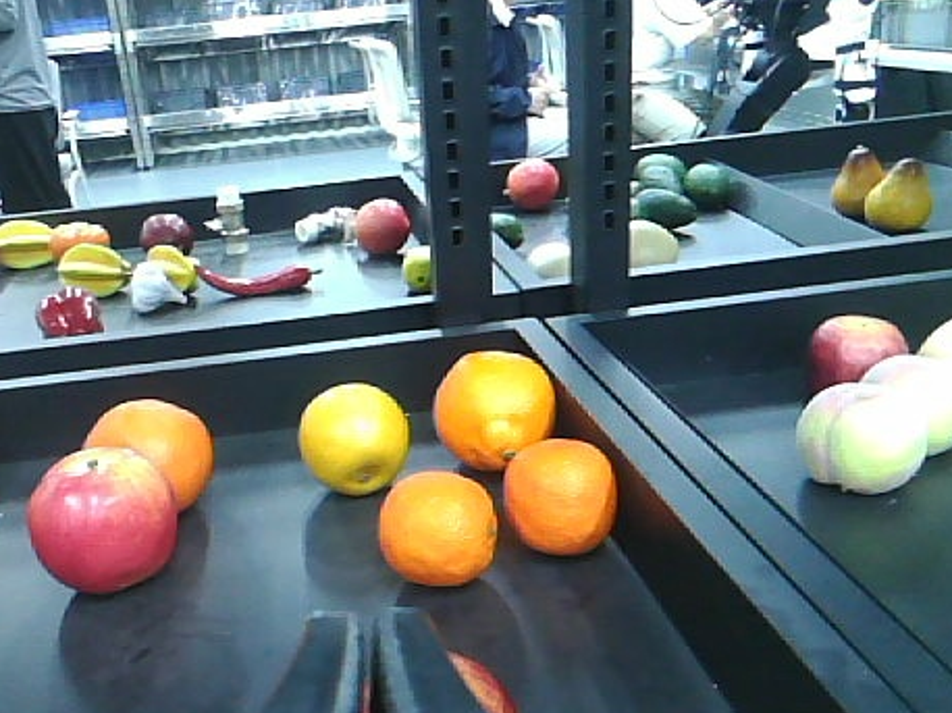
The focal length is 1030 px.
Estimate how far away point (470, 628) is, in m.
0.61
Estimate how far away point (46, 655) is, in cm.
63.0
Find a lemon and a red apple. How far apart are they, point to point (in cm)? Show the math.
Lemon: pixel (352, 427), depth ≈ 75.3 cm
Red apple: pixel (102, 514), depth ≈ 65.1 cm
Gap across the image ≈ 16.6 cm
Depth gap = 75.3 − 65.1 = 10.2 cm
Total distance = √(gap across the image² + depth gap²) = √(16.6² + 10.2²) = 19.5 cm
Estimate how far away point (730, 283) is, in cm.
101.9
